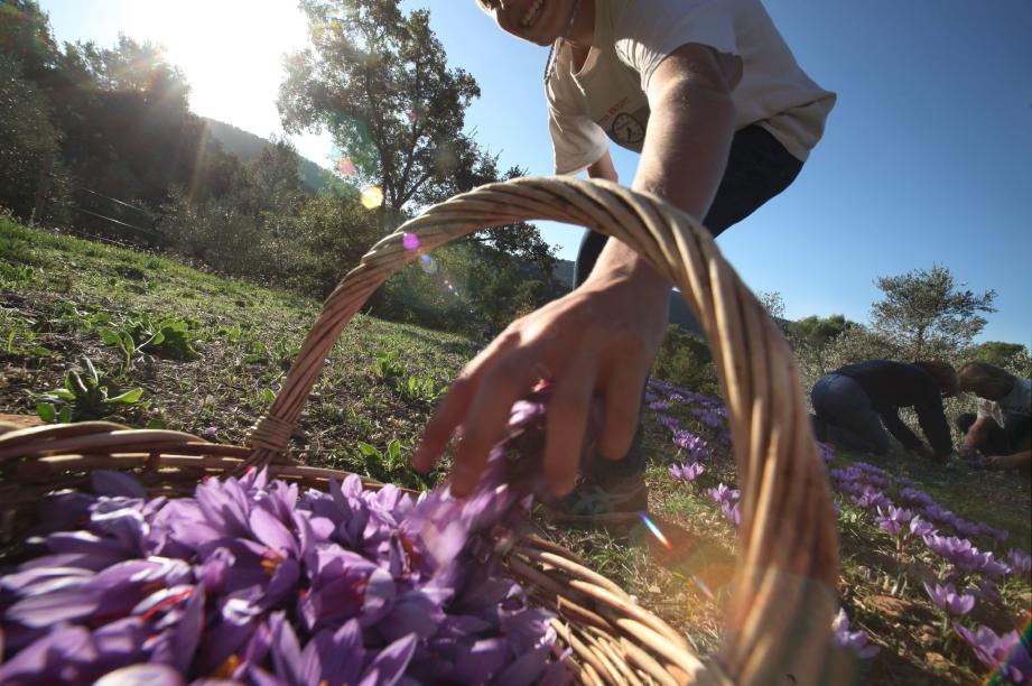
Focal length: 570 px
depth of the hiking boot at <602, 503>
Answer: 49 in.
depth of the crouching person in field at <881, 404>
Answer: 145 in.
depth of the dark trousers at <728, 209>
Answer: 51 in.
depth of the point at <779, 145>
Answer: 47 in.
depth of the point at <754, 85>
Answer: 45 in.
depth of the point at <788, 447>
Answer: 17 in.
